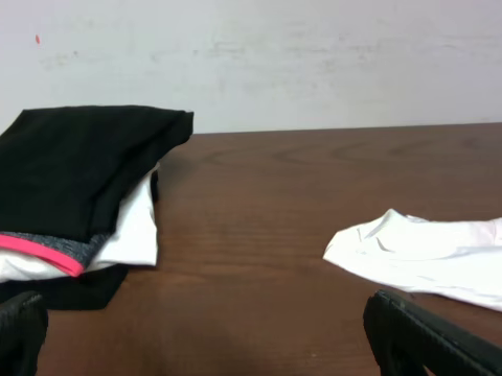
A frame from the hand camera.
Is the tool tip left of the white cloth @ <469, 261>?
(A) Yes (B) No

A

At what distance from the camera does the white cloth @ <469, 261> appear?
(A) 44.2 centimeters (B) 62.2 centimeters (C) 31.4 centimeters (D) 87.6 centimeters

C

